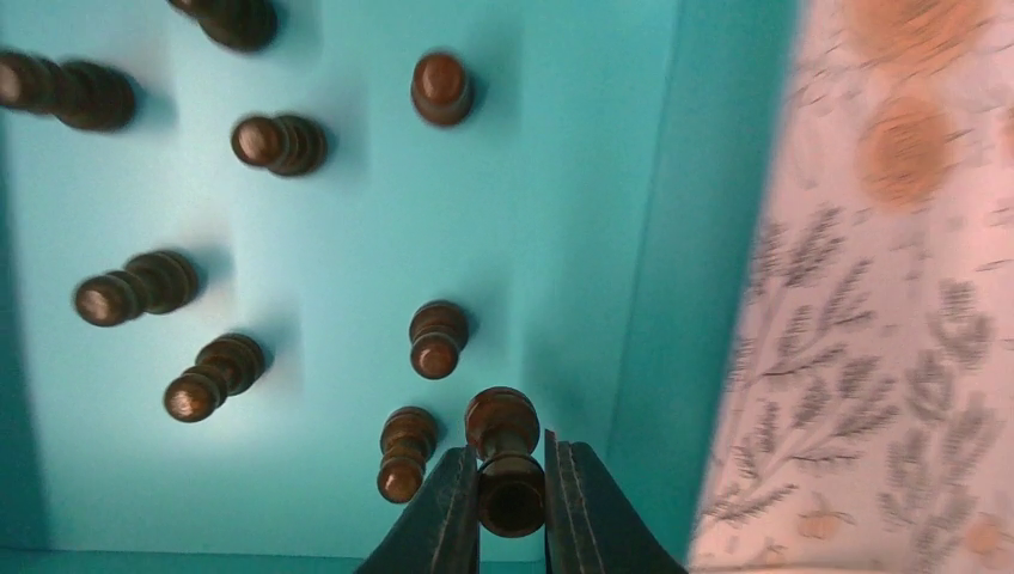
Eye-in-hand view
Please tell me how long the dark pawn at 153,287 is. Measure in cm. A rough figure will do. Answer in JSON.
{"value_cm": 3}
